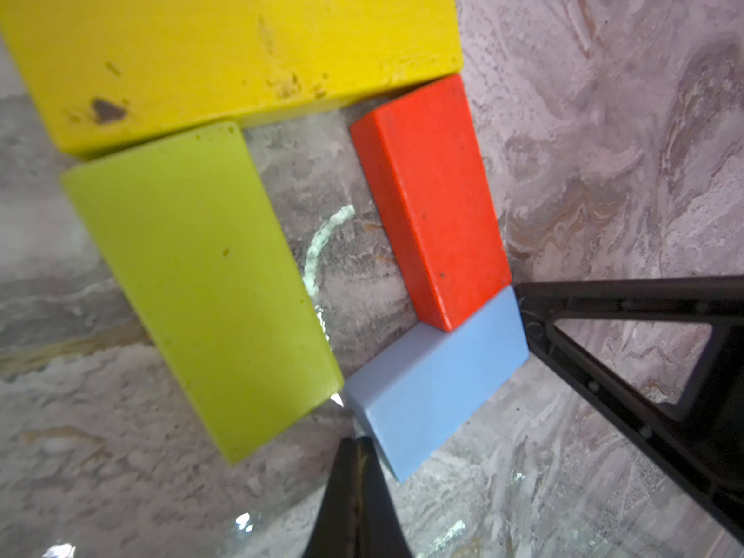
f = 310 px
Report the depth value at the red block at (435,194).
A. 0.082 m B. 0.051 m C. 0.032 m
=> A
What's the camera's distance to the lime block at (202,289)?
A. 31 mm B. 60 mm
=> B
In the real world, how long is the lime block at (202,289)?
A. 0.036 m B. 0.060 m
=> B
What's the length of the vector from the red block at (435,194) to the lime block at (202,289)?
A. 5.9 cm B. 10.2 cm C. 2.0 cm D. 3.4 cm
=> A
